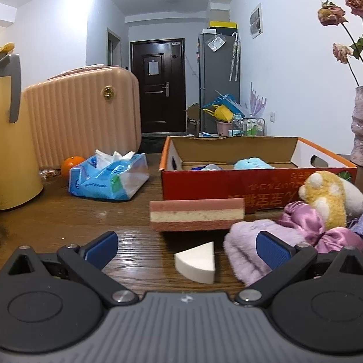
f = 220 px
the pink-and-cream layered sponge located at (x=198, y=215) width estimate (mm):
31
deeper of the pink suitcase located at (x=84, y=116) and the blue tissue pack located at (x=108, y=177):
pink suitcase
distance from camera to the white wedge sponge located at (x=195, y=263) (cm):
19.2
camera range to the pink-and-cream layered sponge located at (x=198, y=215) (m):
0.220
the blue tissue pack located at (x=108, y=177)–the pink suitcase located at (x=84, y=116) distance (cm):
18.4
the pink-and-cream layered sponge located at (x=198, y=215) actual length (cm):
10.0
